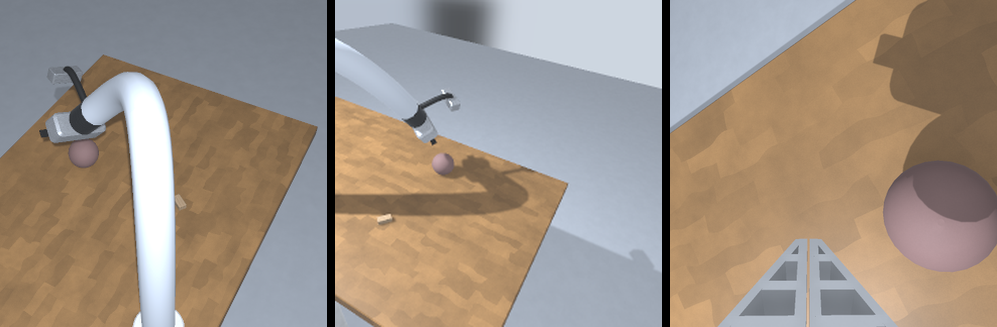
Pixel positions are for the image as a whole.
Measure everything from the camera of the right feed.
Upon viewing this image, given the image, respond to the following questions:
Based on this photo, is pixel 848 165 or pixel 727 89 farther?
pixel 727 89

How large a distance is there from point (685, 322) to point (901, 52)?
1.061 feet

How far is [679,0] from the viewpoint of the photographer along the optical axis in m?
1.308

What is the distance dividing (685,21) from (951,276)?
1.533 meters

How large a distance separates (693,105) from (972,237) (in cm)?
134.7

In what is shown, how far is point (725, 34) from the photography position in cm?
121.4

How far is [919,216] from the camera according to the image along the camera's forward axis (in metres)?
0.152

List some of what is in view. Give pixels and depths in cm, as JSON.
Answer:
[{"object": "ball", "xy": [943, 216], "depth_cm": 14.7}]

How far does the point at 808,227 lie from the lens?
0.790 ft

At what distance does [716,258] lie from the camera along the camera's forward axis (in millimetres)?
269

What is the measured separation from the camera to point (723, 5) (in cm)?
122.4

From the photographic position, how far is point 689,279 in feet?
0.911

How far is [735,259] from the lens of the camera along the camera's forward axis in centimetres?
26.2

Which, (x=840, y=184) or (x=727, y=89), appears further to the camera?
(x=727, y=89)

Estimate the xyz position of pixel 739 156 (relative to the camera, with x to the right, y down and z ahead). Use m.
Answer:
(-0.091, -0.006, 0.266)

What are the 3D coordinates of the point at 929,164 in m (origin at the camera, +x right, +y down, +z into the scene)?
(0.057, 0.000, 0.171)

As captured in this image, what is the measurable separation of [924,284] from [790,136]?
159mm
